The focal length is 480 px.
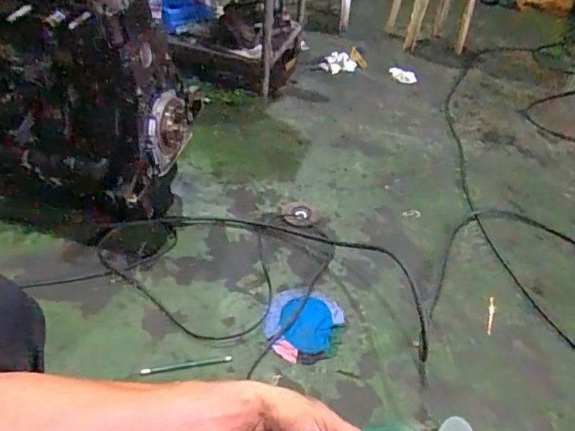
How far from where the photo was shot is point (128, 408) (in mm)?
400

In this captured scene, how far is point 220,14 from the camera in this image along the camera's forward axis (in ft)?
6.138

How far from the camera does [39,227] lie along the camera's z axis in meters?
1.101

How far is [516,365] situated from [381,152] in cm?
82.1

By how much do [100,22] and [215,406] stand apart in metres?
0.641

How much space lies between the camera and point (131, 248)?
1093 mm

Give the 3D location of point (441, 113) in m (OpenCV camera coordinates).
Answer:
(0.595, -0.394, 1.827)

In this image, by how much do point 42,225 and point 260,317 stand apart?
21.84 inches

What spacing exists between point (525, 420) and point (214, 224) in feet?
2.562

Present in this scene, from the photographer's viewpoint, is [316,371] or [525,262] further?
[525,262]

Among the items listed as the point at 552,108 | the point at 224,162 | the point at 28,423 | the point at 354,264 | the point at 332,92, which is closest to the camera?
the point at 28,423

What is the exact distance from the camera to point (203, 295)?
39.34 inches

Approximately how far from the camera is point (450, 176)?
4.778ft

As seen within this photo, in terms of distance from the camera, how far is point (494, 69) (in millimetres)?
2382

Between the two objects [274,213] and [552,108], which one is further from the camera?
[552,108]

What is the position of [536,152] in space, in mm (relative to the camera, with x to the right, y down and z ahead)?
(894, -225, 1687)

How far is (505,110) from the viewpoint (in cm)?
196.0

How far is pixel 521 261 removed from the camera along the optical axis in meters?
1.208

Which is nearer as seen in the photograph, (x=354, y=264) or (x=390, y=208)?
(x=354, y=264)

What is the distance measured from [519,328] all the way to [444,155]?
2.291 feet

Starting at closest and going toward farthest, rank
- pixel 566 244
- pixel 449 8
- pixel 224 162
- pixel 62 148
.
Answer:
pixel 62 148 → pixel 566 244 → pixel 224 162 → pixel 449 8

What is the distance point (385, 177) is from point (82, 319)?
3.012 ft

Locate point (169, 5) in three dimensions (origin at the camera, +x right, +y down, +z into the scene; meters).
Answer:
(-0.452, -0.803, 1.840)
